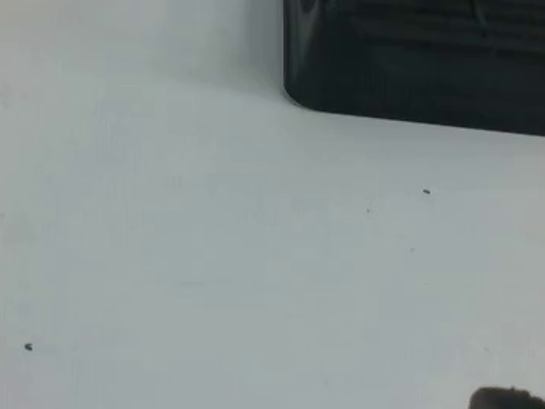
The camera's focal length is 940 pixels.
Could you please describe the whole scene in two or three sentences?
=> A pale, mostly bare surface fills most of the view, with a few small dark specks scattered on it. Part of a black object with a rounded corner comes in at the top right. A small part of something dark with an uneven edge shows at the bottom right corner.
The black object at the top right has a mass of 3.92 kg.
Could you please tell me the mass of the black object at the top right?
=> The black object at the top right has a mass of 3.92 kg.
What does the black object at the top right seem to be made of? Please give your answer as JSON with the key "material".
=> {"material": "plastic"}
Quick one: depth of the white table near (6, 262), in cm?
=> Estimated at 32.0 cm.
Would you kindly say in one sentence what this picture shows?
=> The picture shows a mostly empty, pale surface with part of a black, round-cornered object at the top right and a bit of something dark at the bottom right.
